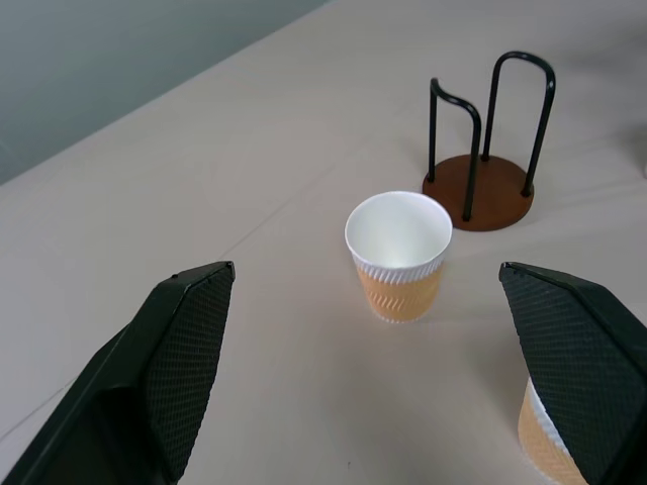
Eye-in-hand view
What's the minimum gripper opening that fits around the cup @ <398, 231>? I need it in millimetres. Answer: roughly 67 mm
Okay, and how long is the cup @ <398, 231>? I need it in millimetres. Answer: roughly 95 mm
